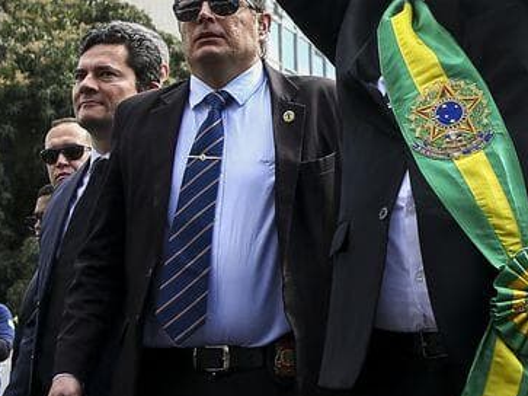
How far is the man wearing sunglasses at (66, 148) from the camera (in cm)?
776.2
